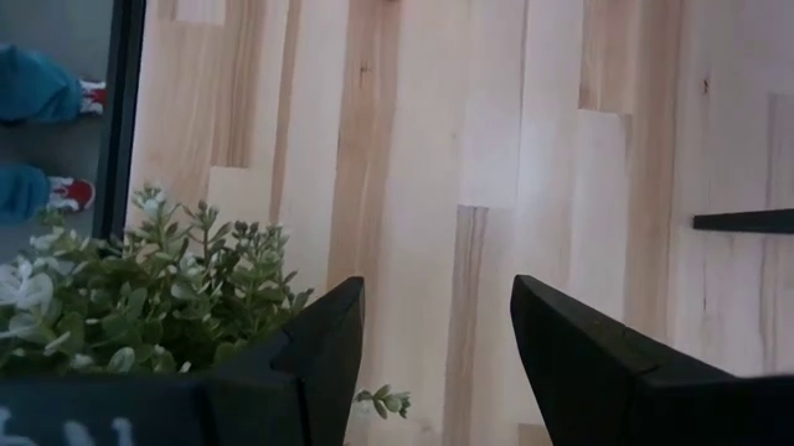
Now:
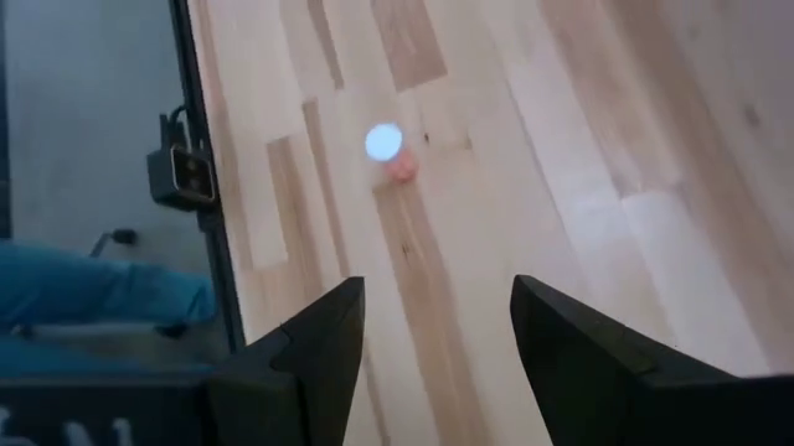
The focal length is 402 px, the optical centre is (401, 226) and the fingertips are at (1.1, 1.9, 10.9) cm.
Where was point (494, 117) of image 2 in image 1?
out of view
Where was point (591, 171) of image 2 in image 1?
[566, 70]
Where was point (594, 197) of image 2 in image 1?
[557, 95]
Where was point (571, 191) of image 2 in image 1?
[541, 81]
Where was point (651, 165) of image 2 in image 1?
[616, 89]
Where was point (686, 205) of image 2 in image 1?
[627, 135]
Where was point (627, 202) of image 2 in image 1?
[582, 113]
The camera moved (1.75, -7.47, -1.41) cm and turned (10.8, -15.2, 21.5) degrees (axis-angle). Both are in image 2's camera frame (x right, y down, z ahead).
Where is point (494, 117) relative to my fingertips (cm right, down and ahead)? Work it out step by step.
In image 1: out of view, so can't triangulate
Estimated depth ≈ 32.6 cm
Right of the camera = (x - centre x) * depth / focal length = (494 - 401) * 32.6 / 402 = 7.5 cm
Down from the camera = (y - centre y) * depth / focal length = (117 - 226) * 32.6 / 402 = -8.8 cm
Offset = (right, down, depth) - fingertips = (7.5, -8.8, 32.6) - (1.1, 1.9, 10.9) = (6.4, -10.7, 21.7) cm
Would the fingertips close on that exact spot? no
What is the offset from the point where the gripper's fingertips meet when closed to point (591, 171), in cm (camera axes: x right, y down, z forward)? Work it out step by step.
In image 1: (566, 70)
Lens distortion: small
With the camera's turn undone = (566, 70) rotated by (-10.8, 15.2, -21.5) degrees = (625, 65)
Disparity in y = 65 - 171 = -106 px
Pixels from centre = 65 - 226 = -161 px
Depth = (focal length * move down - pixels from centre * move ahead) / disparity = (402 * (-7.47) - (-161) * (-1.41)) / (-106) = (-3002.94 - 227.01) / (-106) = -3229.95 / (-106) = 30.5 cm
Right of the camera = (x - centre x) * depth / focal length = (591 - 401) * 30.5 / 402 = 14.4 cm
Down from the camera = (y - centre y) * depth / focal length = (171 - 226) * 30.5 / 402 = -4.2 cm
Offset = (right, down, depth) - fingertips = (14.4, -4.2, 30.5) - (1.1, 1.9, 10.9) = (13.3, -6.1, 19.6) cm
Would the fingertips close on that exact spot? no
